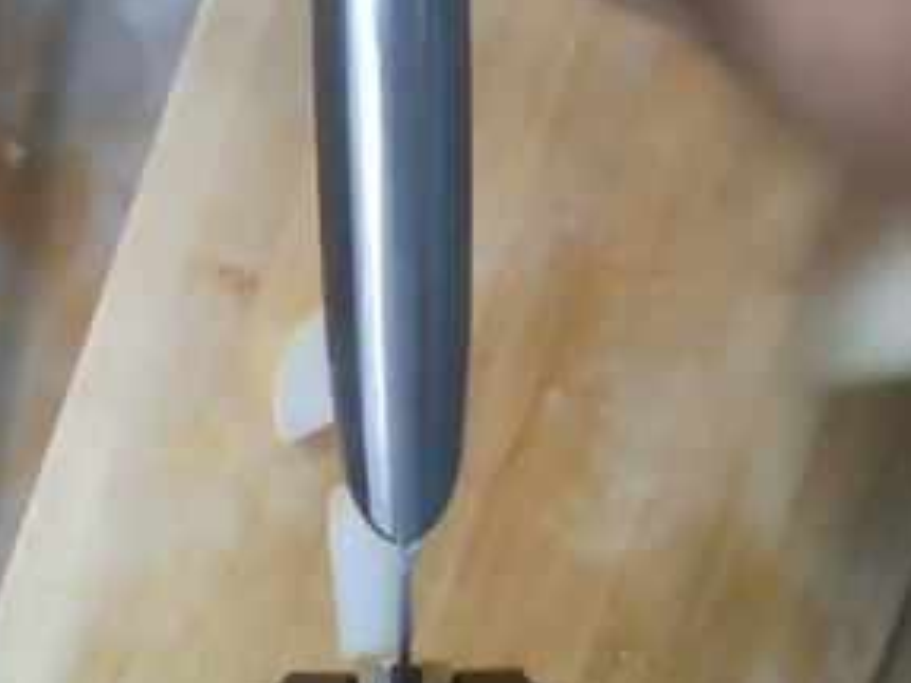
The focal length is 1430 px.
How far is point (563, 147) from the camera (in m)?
0.381
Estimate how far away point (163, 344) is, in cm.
38.1
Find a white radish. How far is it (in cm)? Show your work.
Pixel: (306, 408)
Edge pixels: (295, 331), (306, 435)
Size in the image = √((306 - 295)² + (435 - 331)²) = 105 px
Real size ≈ 2.8 cm
Distance from the camera = focal length × real size / size in the image = 1430 × 2.8 / 105 = 38.1 cm
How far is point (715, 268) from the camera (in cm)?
38.6
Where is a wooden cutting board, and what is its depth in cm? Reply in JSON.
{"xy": [671, 551], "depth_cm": 39.2}
